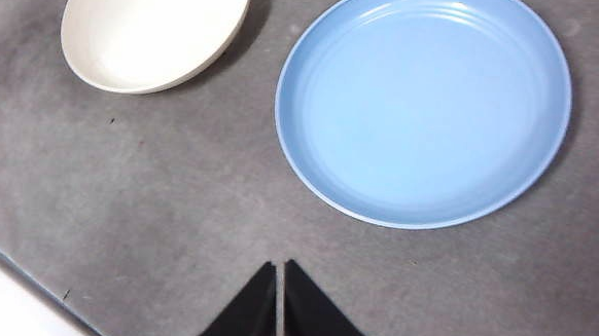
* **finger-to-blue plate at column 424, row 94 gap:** 10.3 in.
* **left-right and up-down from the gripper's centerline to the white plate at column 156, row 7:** 4.8 in left / 2.0 in up.
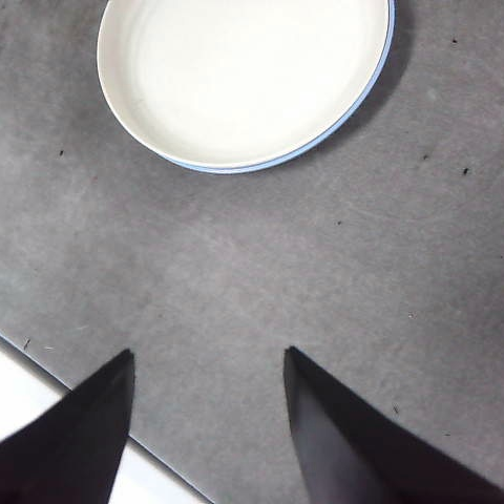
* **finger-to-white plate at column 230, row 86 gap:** 10.7 in.
